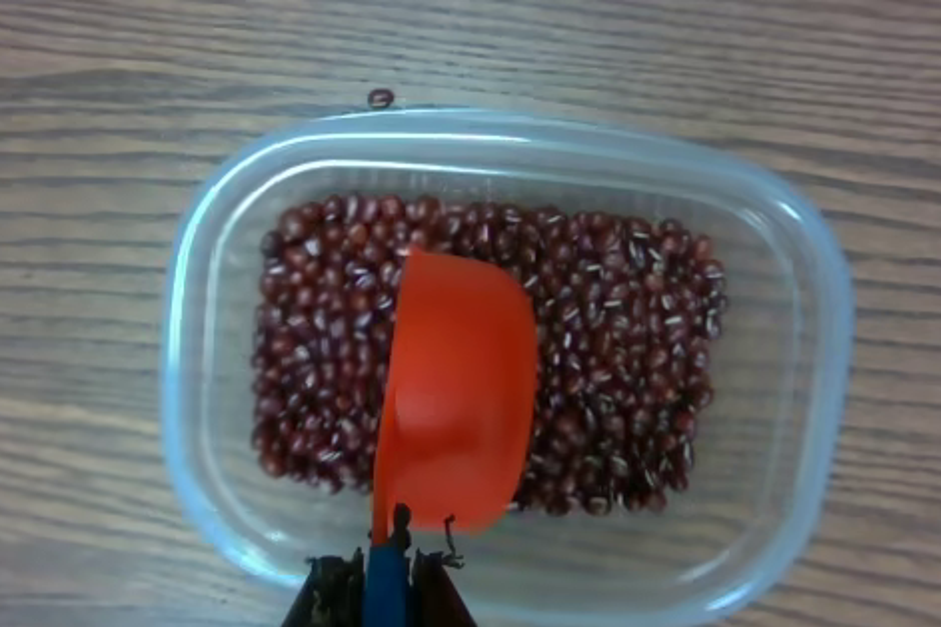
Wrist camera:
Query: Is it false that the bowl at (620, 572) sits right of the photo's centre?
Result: no
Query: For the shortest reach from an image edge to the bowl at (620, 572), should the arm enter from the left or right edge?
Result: right
